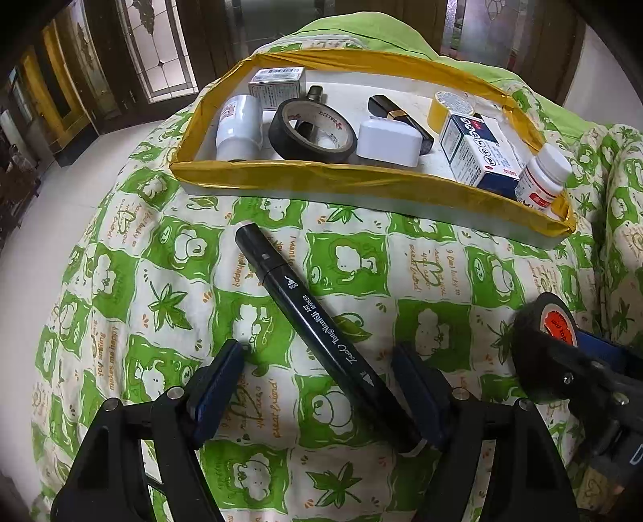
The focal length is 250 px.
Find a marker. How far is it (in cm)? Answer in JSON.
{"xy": [367, 392], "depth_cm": 9.4}
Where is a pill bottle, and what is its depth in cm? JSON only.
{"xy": [240, 138], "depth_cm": 13.4}
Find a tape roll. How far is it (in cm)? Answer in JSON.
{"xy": [445, 102], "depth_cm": 15.3}
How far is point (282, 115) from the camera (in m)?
0.126
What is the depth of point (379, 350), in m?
0.114
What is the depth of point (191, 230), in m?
0.134
